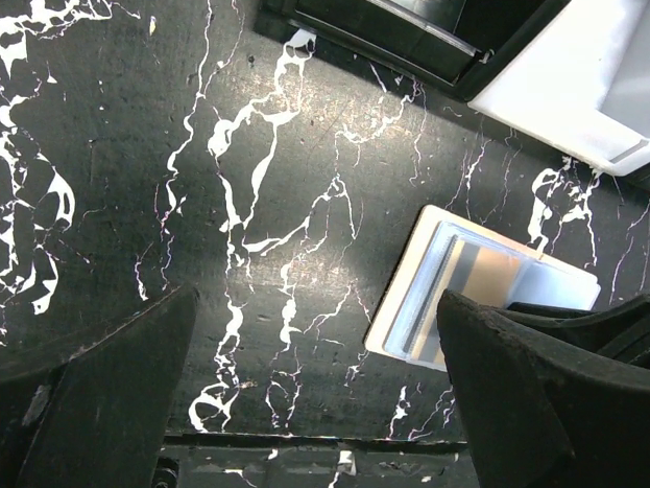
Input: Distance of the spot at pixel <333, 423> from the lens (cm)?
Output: Approximately 28.4cm
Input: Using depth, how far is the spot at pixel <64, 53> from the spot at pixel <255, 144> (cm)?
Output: Approximately 10.2cm
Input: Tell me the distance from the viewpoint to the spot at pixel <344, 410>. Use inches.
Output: Approximately 11.2in
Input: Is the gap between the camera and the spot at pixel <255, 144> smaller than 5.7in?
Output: Nope
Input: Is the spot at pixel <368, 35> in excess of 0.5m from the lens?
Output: Nope
